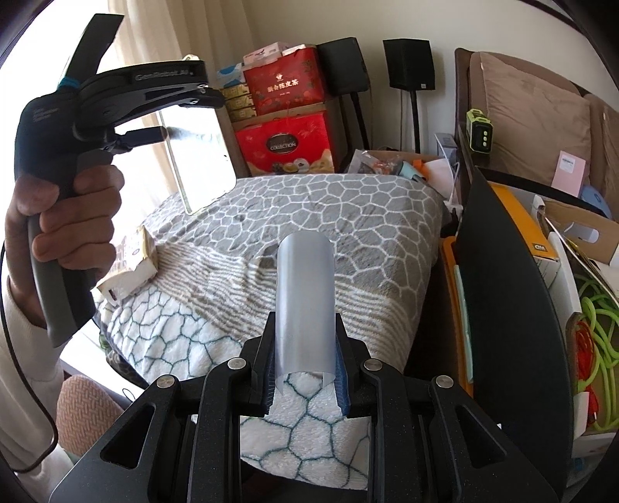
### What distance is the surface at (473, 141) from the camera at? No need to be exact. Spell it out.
four hundred thirteen millimetres

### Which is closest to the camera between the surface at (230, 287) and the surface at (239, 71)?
the surface at (230, 287)

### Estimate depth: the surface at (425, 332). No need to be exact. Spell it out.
two hundred sixty-nine millimetres

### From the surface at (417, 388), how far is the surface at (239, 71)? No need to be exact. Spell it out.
one thousand three millimetres

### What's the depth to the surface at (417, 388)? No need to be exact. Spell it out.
sixty-eight millimetres

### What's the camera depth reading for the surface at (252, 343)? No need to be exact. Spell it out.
ninety-three millimetres

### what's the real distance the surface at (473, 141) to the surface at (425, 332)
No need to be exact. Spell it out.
four hundred seventy-four millimetres

